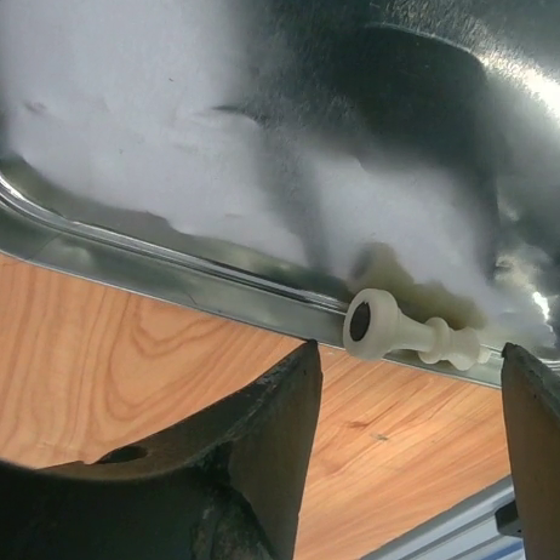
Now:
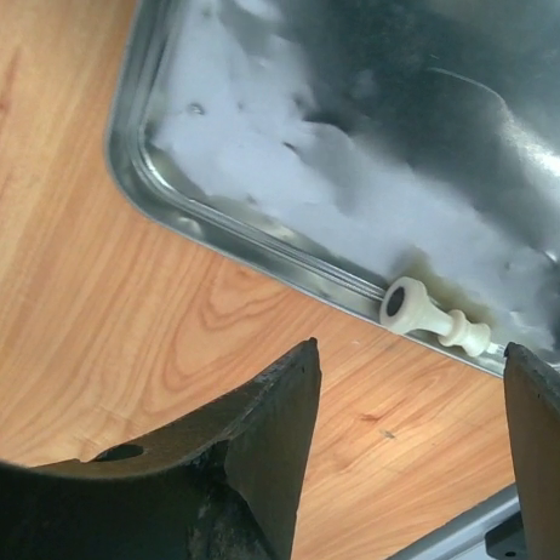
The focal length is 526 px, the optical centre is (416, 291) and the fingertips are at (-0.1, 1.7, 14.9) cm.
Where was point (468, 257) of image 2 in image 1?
[447, 259]
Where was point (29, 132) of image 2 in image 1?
out of view
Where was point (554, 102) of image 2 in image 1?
[552, 57]
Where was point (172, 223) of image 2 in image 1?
[46, 257]
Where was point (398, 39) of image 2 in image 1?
out of view
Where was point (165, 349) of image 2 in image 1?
[101, 380]
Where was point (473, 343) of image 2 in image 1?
[461, 355]
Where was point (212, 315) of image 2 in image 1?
[149, 341]
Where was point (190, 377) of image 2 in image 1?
[140, 405]
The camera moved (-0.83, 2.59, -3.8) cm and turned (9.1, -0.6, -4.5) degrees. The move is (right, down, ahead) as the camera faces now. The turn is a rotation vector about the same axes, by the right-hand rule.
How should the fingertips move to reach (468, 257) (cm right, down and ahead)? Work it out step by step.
In image 1: (447, 259)
Lens distortion: small
Without the rotation = (447, 259) rotated by (-9.1, 0.6, 4.5) degrees = (452, 345)
Parallax in y = 345 - 257 = 88 px
Pixels from centre = 345 - 291 = 54 px
Depth = (focal length × move down - pixels from centre × move ahead) / parallax = (526 × 2.59 - 54 × (-3.8)) / 88 = (1362.34 - (-205.2)) / 88 = 1567.54 / 88 = 17.8 cm
Right of the camera = (x - centre x) × depth / focal length = (468 - 416) × 17.8 / 526 = 1.8 cm
Down from the camera = (y - centre y) × depth / focal length = (257 - 291) × 17.8 / 526 = -1.2 cm
Offset = (right, down, depth) - fingertips = (1.8, -1.2, 17.8) - (-0.1, 1.7, 14.9) = (1.9, -2.9, 2.9) cm
Between the fingers? no
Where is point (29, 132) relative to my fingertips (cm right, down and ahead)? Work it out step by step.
In image 1: out of view, so can't triangulate
Depth by eye ≈ 15.0 cm
Right of the camera ≈ -11.2 cm
Down from the camera ≈ -4.6 cm
Offset = (right, down, depth) - fingertips = (-11.2, -4.6, 15.0) - (-0.1, 1.7, 14.9) = (-11.1, -6.3, 0.1) cm
Between the fingers? no
